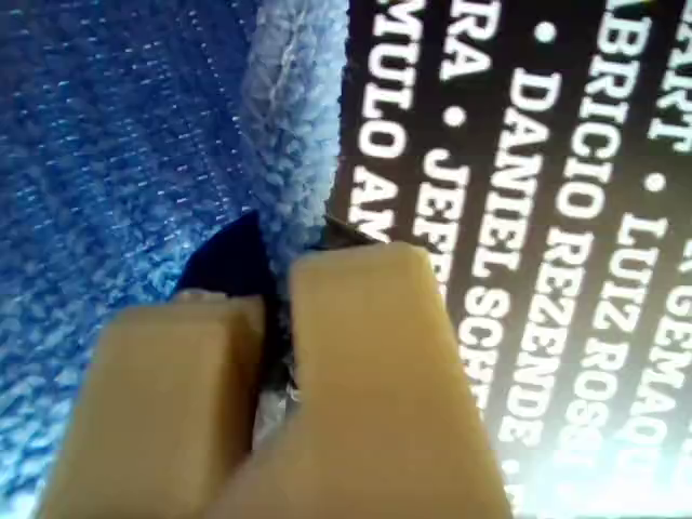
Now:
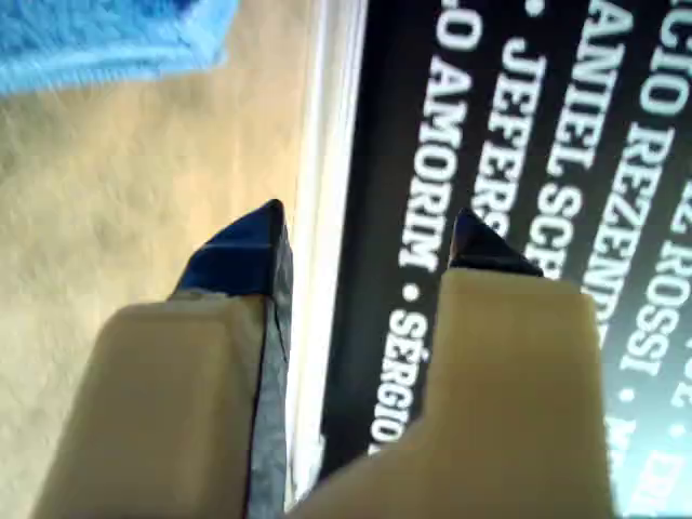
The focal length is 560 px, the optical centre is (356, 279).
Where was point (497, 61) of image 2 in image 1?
[419, 171]
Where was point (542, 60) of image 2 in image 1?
[462, 170]
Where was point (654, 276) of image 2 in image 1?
[583, 371]
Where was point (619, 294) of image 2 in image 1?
[550, 390]
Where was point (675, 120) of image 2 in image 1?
[590, 226]
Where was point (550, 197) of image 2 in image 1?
[478, 299]
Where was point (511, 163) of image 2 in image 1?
[439, 268]
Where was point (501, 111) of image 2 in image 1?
[425, 219]
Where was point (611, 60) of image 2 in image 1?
[527, 170]
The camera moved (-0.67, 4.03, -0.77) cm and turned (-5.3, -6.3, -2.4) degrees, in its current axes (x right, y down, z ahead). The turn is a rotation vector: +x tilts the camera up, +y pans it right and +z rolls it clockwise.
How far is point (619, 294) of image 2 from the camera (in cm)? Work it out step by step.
Match in image 1: (550, 390)
Lens distortion: small
Corrected for the turn = (550, 390) rotated by (5.3, 6.3, 2.4) degrees = (614, 350)
Parallax in y = 350 − 294 = 56 px
Pixels from centre = 350 − 279 = 71 px
Depth = (focal length × move down − pixels from centre × move ahead) / parallax = (560 × 4.03 − 71 × (-0.77)) / 56 = (2256.8 − (-54.67)) / 56 = 2311.47 / 56 = 41.3 cm
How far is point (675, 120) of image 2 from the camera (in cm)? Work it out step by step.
Match in image 1: (590, 226)
Lens distortion: small
Corrected for the turn = (590, 226) rotated by (5.3, 6.3, 2.4) degrees = (673, 181)
Parallax in y = 181 − 120 = 61 px
Pixels from centre = 181 − 279 = -98 px
Depth = (focal length × move down − pixels from centre × move ahead) / parallax = (560 × 4.03 − (-98) × (-0.77)) / 61 = (2256.8 − 75.46) / 61 = 2181.34 / 61 = 35.8 cm
